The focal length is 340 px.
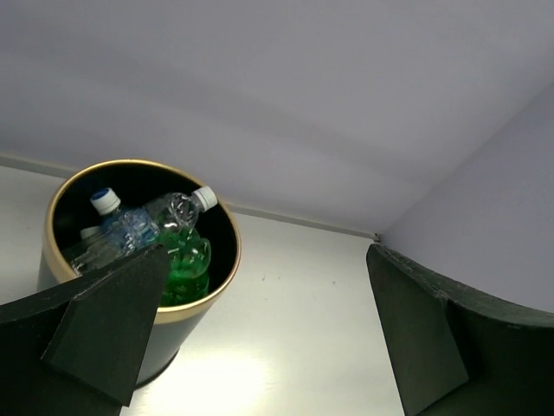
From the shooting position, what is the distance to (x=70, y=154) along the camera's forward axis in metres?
0.704

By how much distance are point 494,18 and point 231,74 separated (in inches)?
20.80

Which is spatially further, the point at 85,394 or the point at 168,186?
the point at 168,186

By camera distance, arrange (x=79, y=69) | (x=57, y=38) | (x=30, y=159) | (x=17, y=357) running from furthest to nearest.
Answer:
(x=30, y=159), (x=79, y=69), (x=57, y=38), (x=17, y=357)

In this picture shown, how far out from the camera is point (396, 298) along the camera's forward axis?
0.380ft

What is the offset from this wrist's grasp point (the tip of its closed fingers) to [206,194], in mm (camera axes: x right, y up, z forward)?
(-92, 41, 305)

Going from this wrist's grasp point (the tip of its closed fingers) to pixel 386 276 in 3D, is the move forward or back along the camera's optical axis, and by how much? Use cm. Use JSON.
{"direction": "back", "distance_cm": 2.3}

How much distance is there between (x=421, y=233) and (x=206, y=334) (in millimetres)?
720

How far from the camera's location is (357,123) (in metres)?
0.793

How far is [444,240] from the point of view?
3.172 feet

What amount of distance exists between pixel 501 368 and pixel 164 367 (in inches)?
23.05

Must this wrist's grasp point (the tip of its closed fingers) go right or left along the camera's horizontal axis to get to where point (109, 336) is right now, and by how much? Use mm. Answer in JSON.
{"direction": "left", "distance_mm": 45}

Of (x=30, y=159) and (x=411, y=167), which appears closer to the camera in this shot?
(x=30, y=159)

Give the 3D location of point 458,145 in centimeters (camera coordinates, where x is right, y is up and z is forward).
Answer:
(48.6, 18.4, 91.3)

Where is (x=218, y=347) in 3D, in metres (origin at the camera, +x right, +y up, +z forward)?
(-0.112, -0.247, 0.622)

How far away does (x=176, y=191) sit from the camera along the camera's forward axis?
488 millimetres

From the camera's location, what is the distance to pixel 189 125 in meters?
0.707

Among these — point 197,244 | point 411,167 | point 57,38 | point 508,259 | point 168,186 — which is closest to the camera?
point 197,244

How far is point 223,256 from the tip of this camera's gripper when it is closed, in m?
0.316

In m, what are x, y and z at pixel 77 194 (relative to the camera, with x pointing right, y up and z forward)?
(-0.243, 0.022, 0.405)

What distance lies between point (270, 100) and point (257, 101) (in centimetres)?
2.7

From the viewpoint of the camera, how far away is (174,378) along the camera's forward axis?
0.551m

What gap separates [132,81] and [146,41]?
8.3cm

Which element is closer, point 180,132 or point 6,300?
point 6,300

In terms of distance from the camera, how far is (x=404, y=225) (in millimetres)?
1094

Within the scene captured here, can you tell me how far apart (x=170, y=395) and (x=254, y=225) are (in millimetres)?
447

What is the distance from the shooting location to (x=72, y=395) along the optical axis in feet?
0.276
